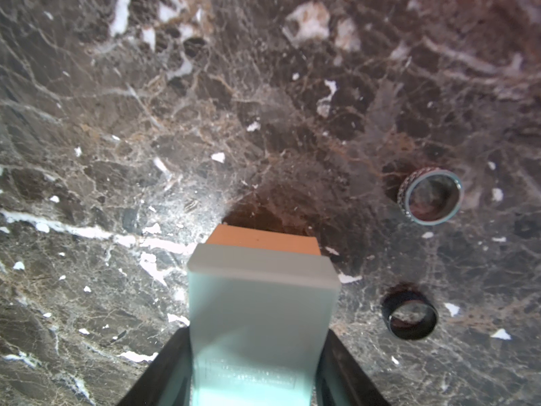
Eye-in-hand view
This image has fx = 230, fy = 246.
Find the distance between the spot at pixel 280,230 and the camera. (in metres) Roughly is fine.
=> 0.11 metres
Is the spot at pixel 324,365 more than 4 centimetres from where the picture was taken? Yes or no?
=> Yes
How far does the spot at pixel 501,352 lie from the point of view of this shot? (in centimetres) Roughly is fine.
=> 12 centimetres
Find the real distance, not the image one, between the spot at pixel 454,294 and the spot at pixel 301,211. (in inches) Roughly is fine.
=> 3 inches
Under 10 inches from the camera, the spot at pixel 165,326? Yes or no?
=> Yes
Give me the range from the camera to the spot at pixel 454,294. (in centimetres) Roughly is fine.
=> 12 centimetres
